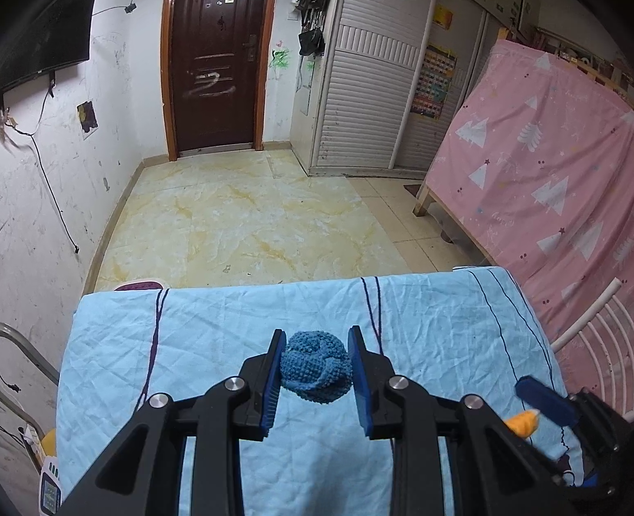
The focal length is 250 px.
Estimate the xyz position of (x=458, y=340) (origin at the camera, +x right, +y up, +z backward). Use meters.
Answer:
(0.149, -0.084, -0.224)

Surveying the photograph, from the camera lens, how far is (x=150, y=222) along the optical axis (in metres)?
1.371

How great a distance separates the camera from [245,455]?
5.18 inches

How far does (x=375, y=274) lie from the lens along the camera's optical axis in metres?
1.312

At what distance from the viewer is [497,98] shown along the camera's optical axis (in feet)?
3.206

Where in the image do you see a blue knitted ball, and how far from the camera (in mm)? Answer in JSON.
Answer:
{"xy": [317, 367], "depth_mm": 94}

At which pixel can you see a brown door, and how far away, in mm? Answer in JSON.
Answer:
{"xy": [216, 72], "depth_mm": 1590}

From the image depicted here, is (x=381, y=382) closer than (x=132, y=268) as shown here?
Yes

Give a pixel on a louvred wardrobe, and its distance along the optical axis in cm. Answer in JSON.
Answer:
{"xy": [368, 89], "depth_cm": 150.4}

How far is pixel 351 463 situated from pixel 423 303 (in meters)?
0.175

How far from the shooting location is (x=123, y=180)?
1456 mm

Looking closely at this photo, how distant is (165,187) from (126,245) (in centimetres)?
64.1

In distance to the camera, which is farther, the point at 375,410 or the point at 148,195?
the point at 148,195

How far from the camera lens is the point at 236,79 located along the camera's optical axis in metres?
1.699

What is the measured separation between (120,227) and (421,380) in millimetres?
1823

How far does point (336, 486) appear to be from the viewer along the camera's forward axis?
12.3cm

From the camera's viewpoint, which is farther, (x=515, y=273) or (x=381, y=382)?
(x=515, y=273)

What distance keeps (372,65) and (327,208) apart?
3.680 ft

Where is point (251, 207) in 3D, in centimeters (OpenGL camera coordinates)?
(-41.9, 33.0, -157.4)

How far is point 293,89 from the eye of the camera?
6.144 feet
